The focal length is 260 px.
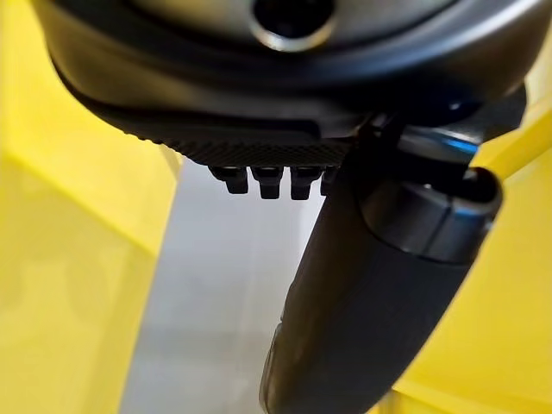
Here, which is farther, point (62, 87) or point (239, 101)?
point (62, 87)

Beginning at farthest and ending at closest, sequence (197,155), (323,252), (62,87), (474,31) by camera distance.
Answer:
(62,87) > (197,155) > (323,252) > (474,31)

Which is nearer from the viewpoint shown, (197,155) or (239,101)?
(239,101)

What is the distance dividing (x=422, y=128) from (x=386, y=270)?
0.029 m

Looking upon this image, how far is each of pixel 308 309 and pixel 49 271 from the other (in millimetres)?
245

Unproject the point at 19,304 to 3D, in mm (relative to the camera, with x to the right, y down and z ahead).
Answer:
(-194, 62, 187)

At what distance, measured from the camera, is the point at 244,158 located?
0.087 metres

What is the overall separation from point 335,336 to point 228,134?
0.056 meters

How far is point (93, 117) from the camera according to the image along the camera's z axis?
0.252m

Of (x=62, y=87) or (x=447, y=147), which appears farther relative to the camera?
(x=62, y=87)

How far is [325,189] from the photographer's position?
160 mm

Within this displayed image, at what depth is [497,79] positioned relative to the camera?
0.145ft

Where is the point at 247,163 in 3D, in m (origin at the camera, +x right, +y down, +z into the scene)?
(-0.014, -0.020, 0.095)

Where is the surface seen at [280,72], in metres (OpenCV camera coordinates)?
(-0.001, -0.025, 0.045)

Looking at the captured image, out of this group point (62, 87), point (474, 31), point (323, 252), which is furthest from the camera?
point (62, 87)

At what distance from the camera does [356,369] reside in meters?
0.071

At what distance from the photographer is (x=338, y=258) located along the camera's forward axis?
6.0 cm

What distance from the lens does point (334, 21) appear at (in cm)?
4.0

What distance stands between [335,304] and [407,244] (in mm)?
23

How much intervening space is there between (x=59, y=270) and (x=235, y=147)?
23.8 centimetres

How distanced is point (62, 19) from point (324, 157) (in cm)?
6.4

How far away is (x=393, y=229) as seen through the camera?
0.169 ft

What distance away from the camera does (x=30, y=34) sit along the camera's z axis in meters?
0.178
